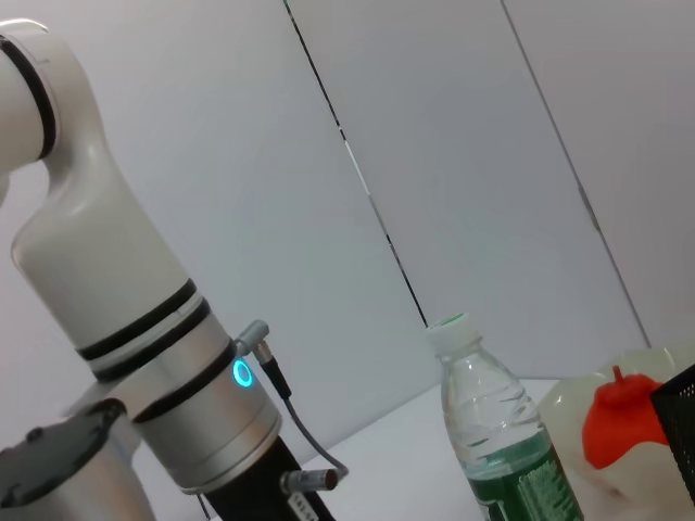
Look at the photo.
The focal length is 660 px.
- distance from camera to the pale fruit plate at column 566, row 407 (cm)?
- 57.5 cm
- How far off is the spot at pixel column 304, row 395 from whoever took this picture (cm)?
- 93.4 cm
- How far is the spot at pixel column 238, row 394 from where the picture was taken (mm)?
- 370 mm
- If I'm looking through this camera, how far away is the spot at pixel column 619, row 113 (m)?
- 0.581 m
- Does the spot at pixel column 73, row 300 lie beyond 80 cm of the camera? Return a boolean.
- false
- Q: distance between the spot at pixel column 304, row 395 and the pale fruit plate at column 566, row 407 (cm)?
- 44.5 cm
